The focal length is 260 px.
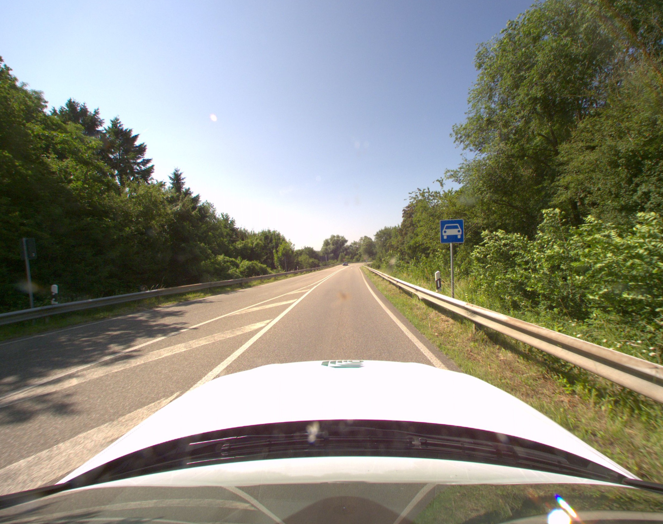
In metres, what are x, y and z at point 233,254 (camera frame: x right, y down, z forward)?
(-15.11, -1.11, 40.67)

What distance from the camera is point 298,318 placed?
7.27 metres

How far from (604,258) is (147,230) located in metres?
21.3

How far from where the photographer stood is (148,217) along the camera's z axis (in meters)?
16.6

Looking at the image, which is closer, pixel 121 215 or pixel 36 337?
pixel 36 337

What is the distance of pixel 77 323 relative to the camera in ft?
25.4

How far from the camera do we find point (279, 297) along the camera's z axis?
39.8 ft

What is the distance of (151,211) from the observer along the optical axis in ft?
54.3

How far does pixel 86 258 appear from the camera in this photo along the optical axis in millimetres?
12119

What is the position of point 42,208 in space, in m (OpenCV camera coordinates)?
(-12.66, -2.33, 11.78)

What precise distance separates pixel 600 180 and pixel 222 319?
1381 cm

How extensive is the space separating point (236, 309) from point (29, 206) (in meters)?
10.2

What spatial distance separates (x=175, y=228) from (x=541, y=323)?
21.7 meters

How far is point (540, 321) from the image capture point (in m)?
6.87

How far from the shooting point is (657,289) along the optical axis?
473 centimetres

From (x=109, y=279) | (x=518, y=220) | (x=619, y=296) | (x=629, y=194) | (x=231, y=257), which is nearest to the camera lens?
(x=619, y=296)

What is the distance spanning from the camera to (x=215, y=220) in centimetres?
4778

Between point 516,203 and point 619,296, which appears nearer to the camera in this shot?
point 619,296

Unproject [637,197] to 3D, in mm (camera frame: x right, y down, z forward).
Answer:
(9618, -2006, 7863)

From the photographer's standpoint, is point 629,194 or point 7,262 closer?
point 629,194

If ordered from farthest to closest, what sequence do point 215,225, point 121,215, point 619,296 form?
point 215,225 → point 121,215 → point 619,296

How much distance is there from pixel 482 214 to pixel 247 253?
109 feet

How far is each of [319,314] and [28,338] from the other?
6918 millimetres
